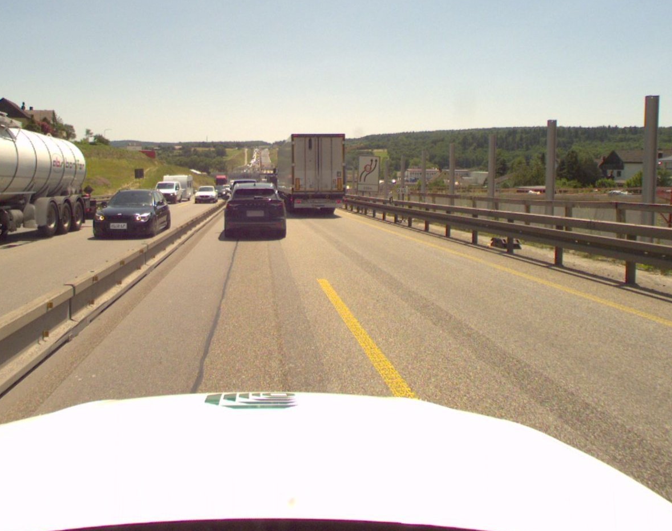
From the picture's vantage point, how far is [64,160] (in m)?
16.9

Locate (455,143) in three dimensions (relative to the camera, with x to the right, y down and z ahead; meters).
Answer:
(6.19, -6.55, 30.58)

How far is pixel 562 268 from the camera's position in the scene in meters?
10.8

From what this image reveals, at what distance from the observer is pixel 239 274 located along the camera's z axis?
9.42m

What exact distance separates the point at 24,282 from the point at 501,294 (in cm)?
720

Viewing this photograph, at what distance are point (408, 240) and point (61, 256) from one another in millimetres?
9059

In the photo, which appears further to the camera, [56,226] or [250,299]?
[56,226]

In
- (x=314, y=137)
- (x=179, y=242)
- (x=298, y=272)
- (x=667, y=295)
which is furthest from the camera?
(x=314, y=137)

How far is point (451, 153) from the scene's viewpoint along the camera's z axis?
30483mm

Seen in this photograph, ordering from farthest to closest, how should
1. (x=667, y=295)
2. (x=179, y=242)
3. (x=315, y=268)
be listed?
(x=179, y=242), (x=315, y=268), (x=667, y=295)

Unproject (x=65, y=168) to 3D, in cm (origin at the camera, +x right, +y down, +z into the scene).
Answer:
(-899, -309, 1691)

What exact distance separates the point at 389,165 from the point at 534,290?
3783 centimetres

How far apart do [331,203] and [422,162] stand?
35.5ft

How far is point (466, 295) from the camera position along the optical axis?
26.2 ft

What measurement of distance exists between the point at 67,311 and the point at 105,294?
4.43 feet

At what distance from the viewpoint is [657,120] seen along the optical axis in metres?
16.0

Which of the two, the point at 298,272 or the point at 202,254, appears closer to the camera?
the point at 298,272

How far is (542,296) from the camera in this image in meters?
8.20

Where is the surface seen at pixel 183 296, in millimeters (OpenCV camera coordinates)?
(-2118, 422, 7507)

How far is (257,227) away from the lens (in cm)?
1518

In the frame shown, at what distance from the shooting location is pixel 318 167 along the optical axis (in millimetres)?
26361

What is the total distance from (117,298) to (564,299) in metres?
5.89

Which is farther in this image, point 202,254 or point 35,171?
point 35,171
